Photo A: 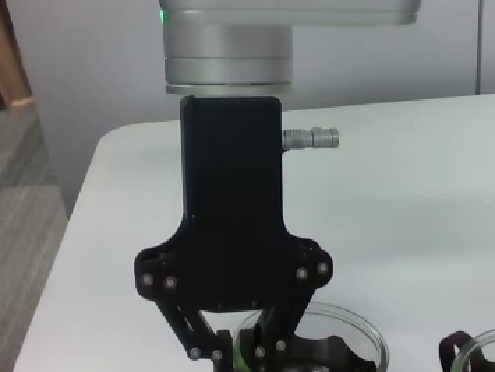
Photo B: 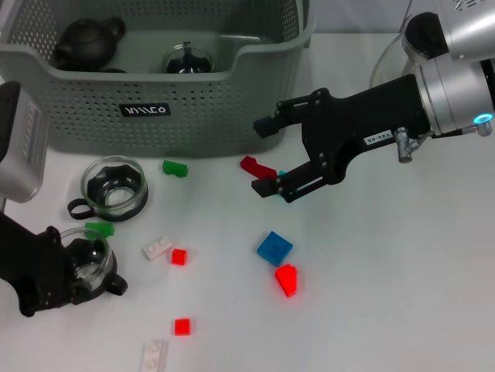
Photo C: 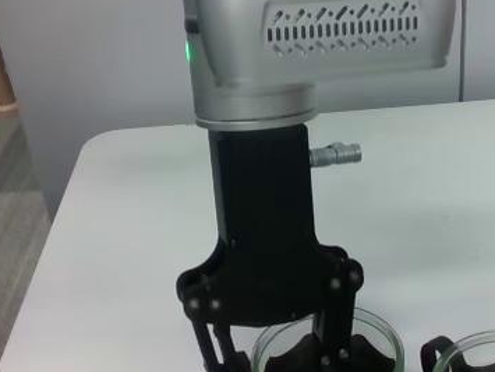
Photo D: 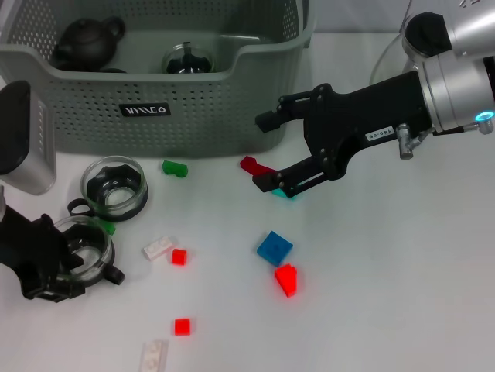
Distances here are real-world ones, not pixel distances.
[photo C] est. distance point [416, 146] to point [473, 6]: 136 millimetres.
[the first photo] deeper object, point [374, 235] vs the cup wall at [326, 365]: Point [374, 235].
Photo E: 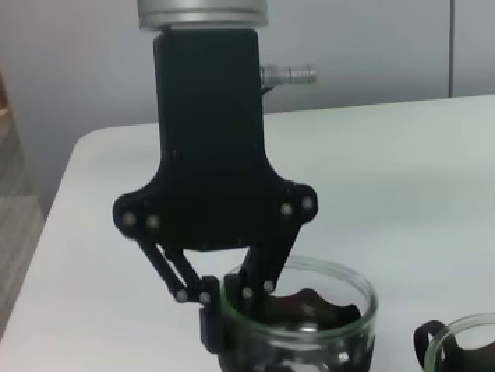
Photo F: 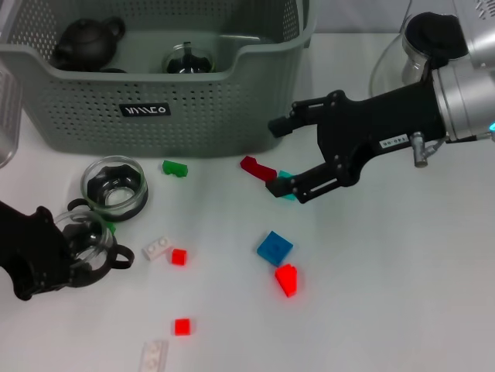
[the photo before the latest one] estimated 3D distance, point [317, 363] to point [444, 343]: 88 millimetres.
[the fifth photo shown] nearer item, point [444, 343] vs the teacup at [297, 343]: The teacup at [297, 343].
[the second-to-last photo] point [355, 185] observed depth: 613 millimetres.
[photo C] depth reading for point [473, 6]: 686 millimetres.
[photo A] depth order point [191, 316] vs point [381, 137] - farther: Point [381, 137].
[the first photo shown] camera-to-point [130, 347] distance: 499 millimetres.
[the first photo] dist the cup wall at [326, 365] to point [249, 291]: 70 millimetres.
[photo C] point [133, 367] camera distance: 488 millimetres.
